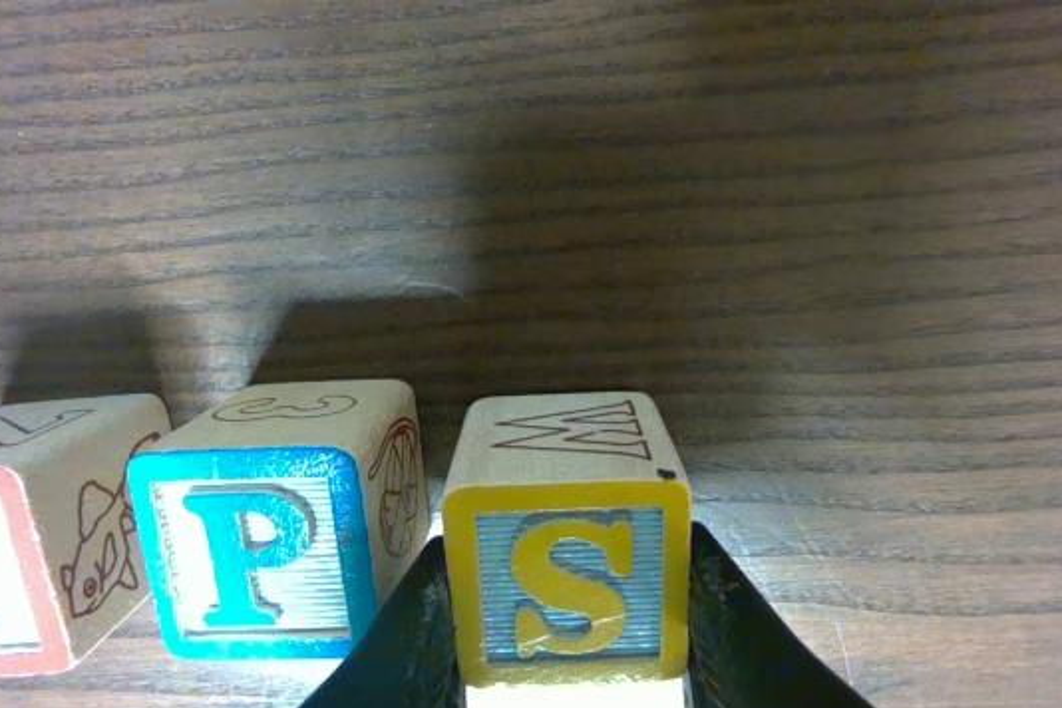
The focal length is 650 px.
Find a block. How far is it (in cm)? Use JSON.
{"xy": [34, 583], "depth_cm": 8.3}
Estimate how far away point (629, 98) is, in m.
0.095
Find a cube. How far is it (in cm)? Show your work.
Position in the image: (565, 494)
Opposite edges: (447, 542), (689, 533)
Apparent size = √((689 − 447)² + (542 − 533)²) = 242 px
Physical size ≈ 3.0 cm
Distance = focal length × physical size ÷ apparent size = 650 × 3.0 ÷ 242 = 8.1 cm
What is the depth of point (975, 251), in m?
0.099
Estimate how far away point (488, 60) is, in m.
0.095
